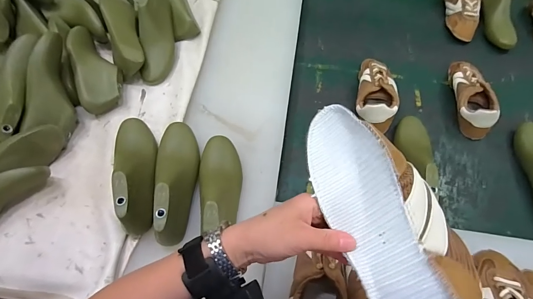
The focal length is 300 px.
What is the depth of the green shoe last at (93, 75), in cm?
70.7
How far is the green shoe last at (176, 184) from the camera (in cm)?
56.8
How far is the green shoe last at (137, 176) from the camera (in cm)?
57.4
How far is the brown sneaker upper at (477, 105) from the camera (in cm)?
75.1
